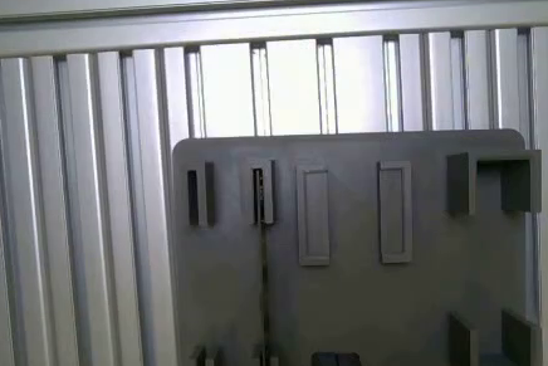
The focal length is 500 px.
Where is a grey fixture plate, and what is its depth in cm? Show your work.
Pixel: (397, 232)
Edges: (177, 275), (526, 273)
Apparent span = √((526 − 177)² + (275 − 273)²) = 349 px
Actual span ≈ 20.8 cm
Depth = focal length × actual span / apparent span = 500 × 20.8 / 349 = 29.8 cm
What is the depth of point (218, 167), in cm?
29.0
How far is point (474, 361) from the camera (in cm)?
25.8
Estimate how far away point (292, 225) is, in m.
0.291
